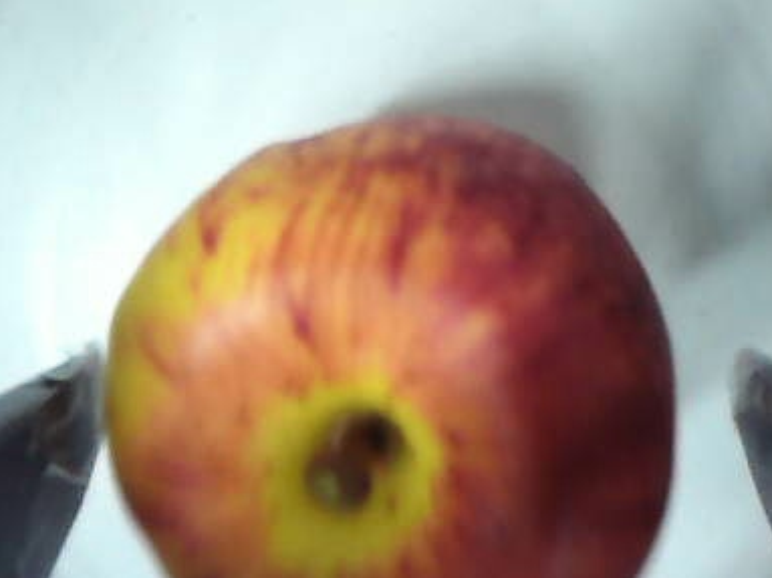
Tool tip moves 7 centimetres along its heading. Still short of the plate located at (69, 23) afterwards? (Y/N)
N
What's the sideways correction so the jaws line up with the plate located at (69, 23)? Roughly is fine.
left: 6 centimetres
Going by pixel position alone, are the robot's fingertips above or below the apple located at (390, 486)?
above
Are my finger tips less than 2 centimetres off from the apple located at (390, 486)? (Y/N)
N
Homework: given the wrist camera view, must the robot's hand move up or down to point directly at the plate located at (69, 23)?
up
